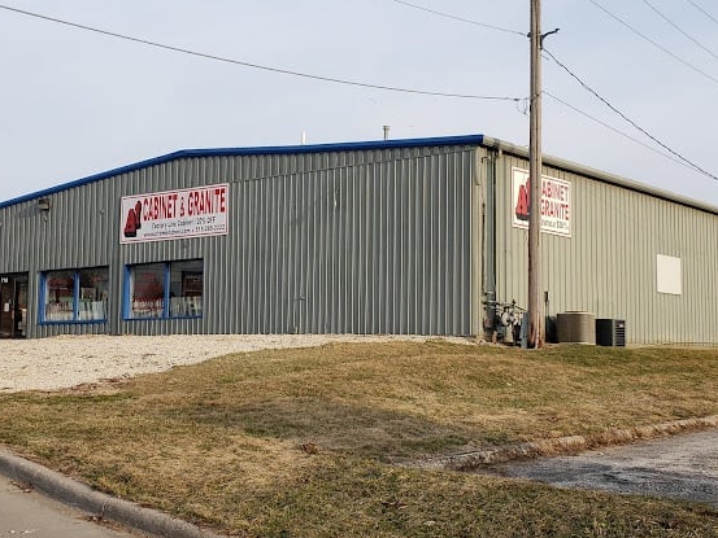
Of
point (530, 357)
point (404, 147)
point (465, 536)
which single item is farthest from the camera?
point (404, 147)

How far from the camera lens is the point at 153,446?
28.2 feet

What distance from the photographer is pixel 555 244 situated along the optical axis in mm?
22455

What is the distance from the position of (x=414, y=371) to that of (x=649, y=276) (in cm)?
1429

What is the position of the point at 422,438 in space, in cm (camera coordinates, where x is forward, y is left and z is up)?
(950, -68, -182)

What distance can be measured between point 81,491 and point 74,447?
1.59 metres

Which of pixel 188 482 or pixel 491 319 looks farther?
pixel 491 319

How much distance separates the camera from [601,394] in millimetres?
14059

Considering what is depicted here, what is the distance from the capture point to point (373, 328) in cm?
2095

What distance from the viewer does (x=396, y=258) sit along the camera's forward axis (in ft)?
68.5

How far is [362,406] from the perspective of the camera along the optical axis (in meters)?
11.3

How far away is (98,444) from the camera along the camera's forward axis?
8.70 m

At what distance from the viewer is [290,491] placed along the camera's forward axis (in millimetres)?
6895

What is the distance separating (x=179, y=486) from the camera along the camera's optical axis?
7107mm

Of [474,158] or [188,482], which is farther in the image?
[474,158]

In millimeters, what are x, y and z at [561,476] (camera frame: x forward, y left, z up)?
(8163, -1852, -1901)

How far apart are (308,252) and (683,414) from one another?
459 inches

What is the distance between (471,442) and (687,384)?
7.91 m

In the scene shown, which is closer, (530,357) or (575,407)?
(575,407)

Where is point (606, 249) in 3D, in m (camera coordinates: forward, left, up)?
(24.49, -6.81, 0.54)

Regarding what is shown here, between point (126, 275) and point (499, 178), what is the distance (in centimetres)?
1240

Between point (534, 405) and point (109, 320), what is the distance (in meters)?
17.8

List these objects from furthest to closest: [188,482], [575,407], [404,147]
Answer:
[404,147] > [575,407] > [188,482]
